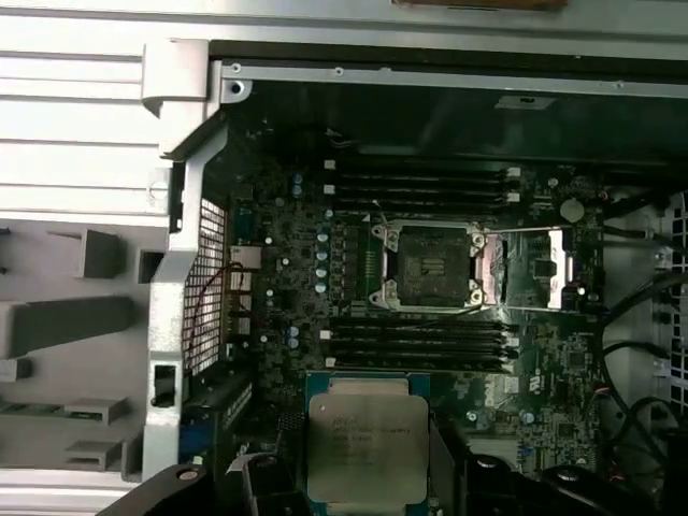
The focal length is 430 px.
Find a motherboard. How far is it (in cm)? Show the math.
Location: (455, 273)
Endpoints: (229, 307), (596, 320)
Size in pixels = sqrt((596 - 229)**2 + (320 - 307)**2) = 367 px
True size ~ 30.1 cm
Depth = focal length * true size / size in pixels = 430 * 30.1 / 367 = 35.3 cm
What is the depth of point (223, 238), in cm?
31.7
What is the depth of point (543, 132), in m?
0.29
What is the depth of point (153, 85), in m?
0.21
